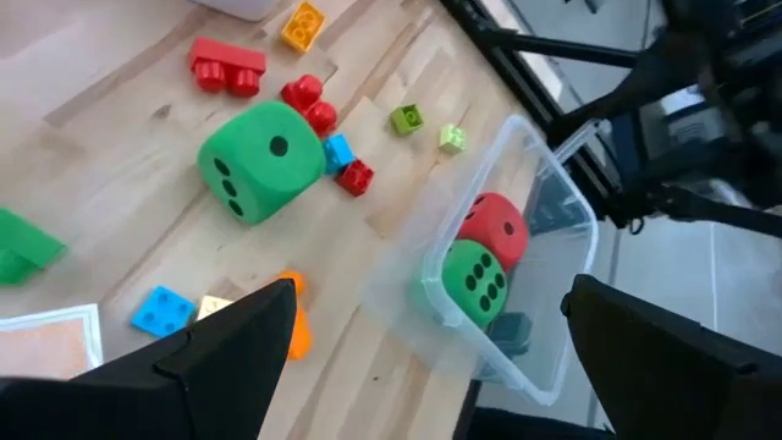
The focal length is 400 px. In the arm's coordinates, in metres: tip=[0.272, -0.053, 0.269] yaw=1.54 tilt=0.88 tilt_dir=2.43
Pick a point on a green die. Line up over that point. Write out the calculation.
Green die: at (262, 157)
Where the gripper would land: (200, 327)
Gap right in the image ≈ 0.012 m
Gap up in the image ≈ 0.127 m
Image right, in the arm's axes = (cos(yaw), sin(yaw)) = (cos(1.54), sin(1.54)) = (0.031, 1.000)
Image up, in the arm's axes = (-sin(yaw), cos(yaw)) = (-1.000, 0.031)
Move = gap right × image right + gap up × image up = 0.012 × (0.031, 1.000) + 0.127 × (-1.000, 0.031) = (-0.127, 0.016) m
New position = tip + move = (0.272, -0.053) + (-0.127, 0.016) = (0.145, -0.037) m
Distance to move = √((-0.127)² + 0.016²) = 0.128 m
Lined up already (within 0.02 m)? 0.128 ≥ 0.02, so no
